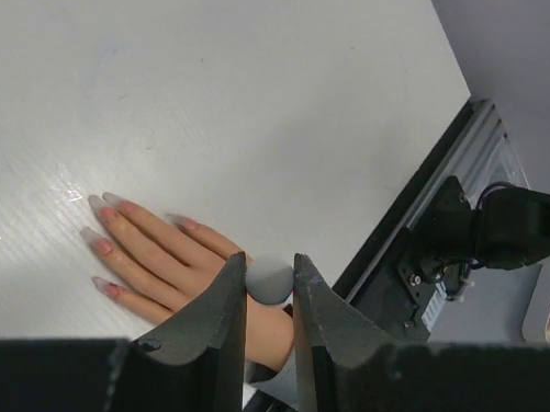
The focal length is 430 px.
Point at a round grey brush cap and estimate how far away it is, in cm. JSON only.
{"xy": [269, 273], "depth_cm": 13.1}
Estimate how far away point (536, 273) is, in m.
0.781
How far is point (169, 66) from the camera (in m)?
0.357
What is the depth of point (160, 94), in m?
0.350
